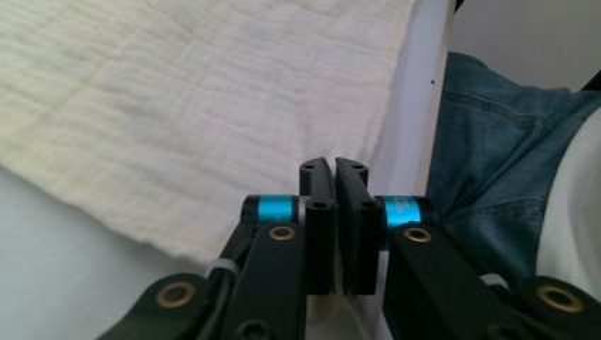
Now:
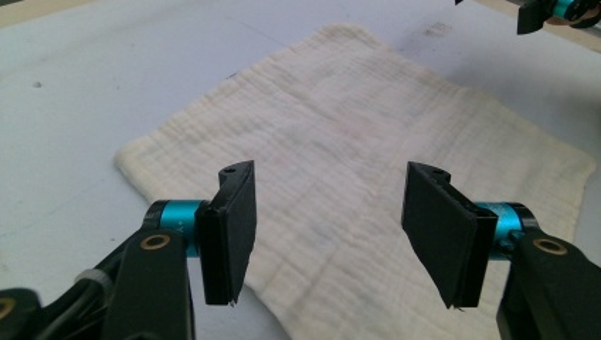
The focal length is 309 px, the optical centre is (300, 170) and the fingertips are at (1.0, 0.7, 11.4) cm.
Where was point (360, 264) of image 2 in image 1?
[126, 75]
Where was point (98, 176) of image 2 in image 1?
out of view
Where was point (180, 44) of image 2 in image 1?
out of view
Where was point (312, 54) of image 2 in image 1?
out of view
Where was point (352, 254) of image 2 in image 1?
[117, 67]
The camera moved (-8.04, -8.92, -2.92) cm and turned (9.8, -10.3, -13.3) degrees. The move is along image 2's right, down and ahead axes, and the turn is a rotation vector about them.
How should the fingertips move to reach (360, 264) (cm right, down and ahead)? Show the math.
Same point in image 1: (126, 75)
Lens distortion: small
With the camera's turn undone = (126, 75) rotated by (-9.8, 10.3, 13.3) degrees = (215, 108)
Shift in y = 108 - 264 = -156 px
Pixels from centre = 108 - 170 = -62 px
Depth = (focal length × move down - pixels from centre × move ahead) / shift = (309 × (-8.92) - (-62) × (-2.92)) / (-156) = (-2756.28 - 181.04) / (-156) = -2937.32 / (-156) = 18.8 cm
Right of the camera = (x - centre x) × depth / focal length = (360 - 300) × 18.8 / 309 = 3.7 cm
Down from the camera = (y - centre y) × depth / focal length = (264 - 170) × 18.8 / 309 = 5.7 cm
From the fingertips = (right, down, depth) - fingertips = (3.7, 5.7, 18.8) - (1.0, 0.7, 11.4) = (2.7, 5.0, 7.4) cm
Between the fingers? no
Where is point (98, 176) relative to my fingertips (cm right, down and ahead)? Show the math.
Same point in image 1: out of view, so can't triangulate
Depth ≈ 20.2 cm
Right of the camera ≈ -13.4 cm
Down from the camera ≈ 0.4 cm
From the fingertips = (right, down, depth) - fingertips = (-13.4, 0.4, 20.2) - (1.0, 0.7, 11.4) = (-14.4, -0.3, 8.8) cm
Between the fingers? no
